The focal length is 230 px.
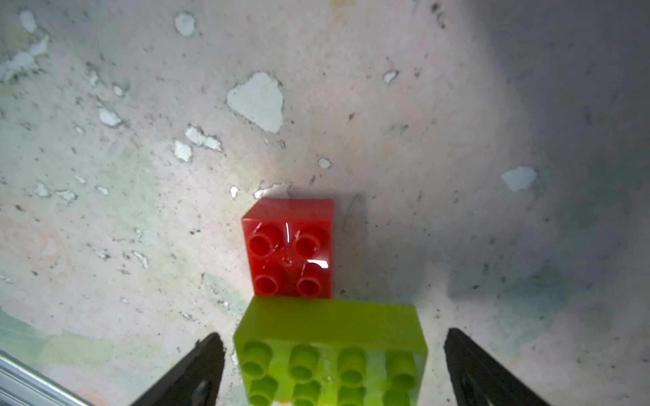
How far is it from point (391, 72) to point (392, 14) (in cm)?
1.5

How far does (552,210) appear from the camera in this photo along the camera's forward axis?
90mm

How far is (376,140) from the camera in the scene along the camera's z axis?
86 mm

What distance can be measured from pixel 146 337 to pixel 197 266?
0.067 metres

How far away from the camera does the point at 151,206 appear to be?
104mm

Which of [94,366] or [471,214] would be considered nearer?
[471,214]

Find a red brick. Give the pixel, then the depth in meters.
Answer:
(290, 249), 0.084 meters

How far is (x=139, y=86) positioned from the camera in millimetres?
85

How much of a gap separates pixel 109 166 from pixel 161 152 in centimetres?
2.6

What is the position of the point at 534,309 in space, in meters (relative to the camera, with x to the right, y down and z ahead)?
(0.098, 0.044, 0.108)

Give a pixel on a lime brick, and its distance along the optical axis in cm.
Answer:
(330, 351), 7.8 cm

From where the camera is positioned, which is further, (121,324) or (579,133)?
(121,324)

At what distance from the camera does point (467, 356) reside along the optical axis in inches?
3.09

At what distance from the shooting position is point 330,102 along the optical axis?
0.083 m

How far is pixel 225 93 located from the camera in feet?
0.276

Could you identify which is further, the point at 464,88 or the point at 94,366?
the point at 94,366

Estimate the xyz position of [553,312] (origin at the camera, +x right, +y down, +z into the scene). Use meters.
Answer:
(0.107, 0.046, 0.108)

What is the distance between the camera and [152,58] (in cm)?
8.2
